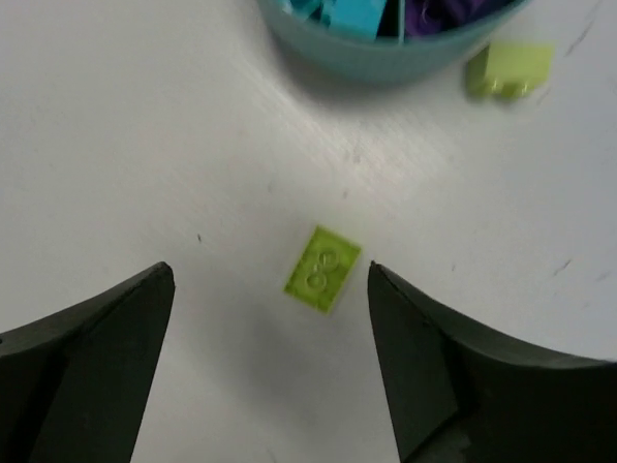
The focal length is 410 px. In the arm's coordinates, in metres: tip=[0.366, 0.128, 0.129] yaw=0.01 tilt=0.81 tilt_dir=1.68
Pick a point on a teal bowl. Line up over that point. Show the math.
Teal bowl: at (374, 61)
Spot straight below the gripper: (295, 238)
Gap right in the picture ~ 0.040 m
Gap up in the picture ~ 0.086 m
Picture right, in the arm's axes = (cos(yaw), sin(yaw)) = (cos(0.01), sin(0.01)) = (1.000, 0.010)
Picture up, in the arm's axes = (-sin(yaw), cos(yaw)) = (-0.010, 1.000)
Move = gap right * picture right + gap up * picture up = 0.040 * (1.000, 0.010) + 0.086 * (-0.010, 1.000) = (0.039, 0.086) m
New position = tip + move = (0.366, 0.128) + (0.039, 0.086) = (0.405, 0.214) m
Distance to move = sqrt(0.039**2 + 0.086**2) = 0.094 m
Lined up before moving (within 0.02 m)? 0.094 >= 0.02, so no
